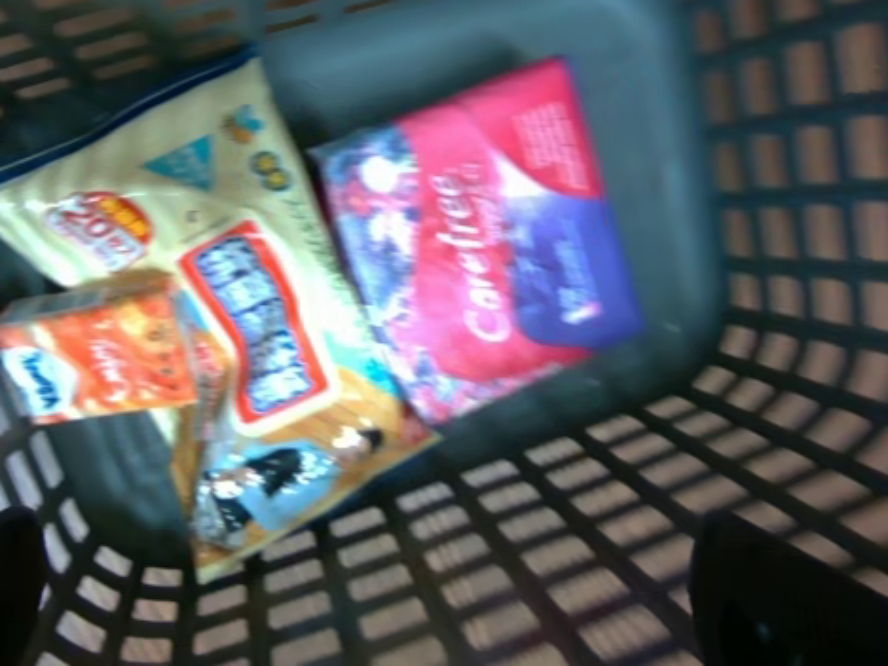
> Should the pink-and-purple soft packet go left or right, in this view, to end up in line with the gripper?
Left.
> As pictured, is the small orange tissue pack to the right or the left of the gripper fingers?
Left.
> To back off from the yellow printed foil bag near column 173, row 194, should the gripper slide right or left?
Right.
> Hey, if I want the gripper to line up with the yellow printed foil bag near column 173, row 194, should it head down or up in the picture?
Up.
